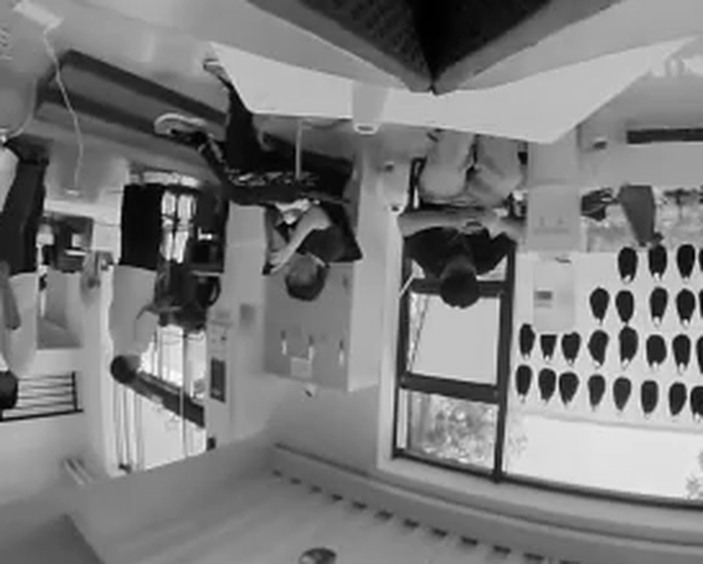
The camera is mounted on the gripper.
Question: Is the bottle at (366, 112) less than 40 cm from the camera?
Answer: no

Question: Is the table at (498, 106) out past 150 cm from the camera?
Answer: no

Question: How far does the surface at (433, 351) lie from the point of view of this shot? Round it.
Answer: 308 cm

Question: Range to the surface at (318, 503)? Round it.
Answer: 290 cm

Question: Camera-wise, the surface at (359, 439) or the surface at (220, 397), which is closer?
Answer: the surface at (359, 439)

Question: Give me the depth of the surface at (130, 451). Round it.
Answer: 514 cm

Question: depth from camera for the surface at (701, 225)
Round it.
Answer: 191 cm

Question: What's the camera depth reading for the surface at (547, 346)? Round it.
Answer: 251 cm

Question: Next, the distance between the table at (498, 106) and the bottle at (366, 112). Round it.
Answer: 30 cm

